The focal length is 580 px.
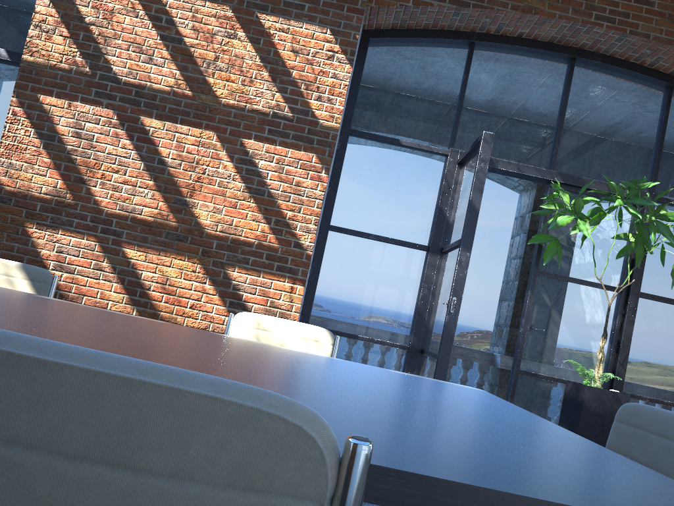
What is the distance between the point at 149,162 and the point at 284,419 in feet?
13.8

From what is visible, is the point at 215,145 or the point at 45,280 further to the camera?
the point at 215,145

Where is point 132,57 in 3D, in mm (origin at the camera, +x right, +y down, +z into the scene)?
(-1532, -1638, 4372)

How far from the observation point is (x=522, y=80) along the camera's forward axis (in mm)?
4946

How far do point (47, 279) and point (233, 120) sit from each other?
2009 mm

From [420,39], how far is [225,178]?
80.8 inches

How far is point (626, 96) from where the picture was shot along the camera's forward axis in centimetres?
496

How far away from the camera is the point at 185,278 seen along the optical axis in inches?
169

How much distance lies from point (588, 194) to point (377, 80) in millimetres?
2003

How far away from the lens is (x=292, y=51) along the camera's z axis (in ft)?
14.5

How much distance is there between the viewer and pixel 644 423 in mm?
1764

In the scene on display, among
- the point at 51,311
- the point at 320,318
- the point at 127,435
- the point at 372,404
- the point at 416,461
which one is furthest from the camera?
the point at 320,318

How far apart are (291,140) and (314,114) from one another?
262 millimetres

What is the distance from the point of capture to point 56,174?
4.30 meters

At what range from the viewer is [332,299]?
478 centimetres

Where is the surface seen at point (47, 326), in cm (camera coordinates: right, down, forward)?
(-74, 13, 150)

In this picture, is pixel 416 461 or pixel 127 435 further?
pixel 416 461

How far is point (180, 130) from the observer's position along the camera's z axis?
14.3 ft

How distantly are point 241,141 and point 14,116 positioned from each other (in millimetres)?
1681

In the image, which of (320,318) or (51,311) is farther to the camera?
(320,318)

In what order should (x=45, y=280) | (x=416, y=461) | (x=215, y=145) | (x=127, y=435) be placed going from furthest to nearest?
(x=215, y=145), (x=45, y=280), (x=416, y=461), (x=127, y=435)

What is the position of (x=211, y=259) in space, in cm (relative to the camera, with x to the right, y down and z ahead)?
(-92, -13, 430)

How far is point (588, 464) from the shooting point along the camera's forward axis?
3.76 ft
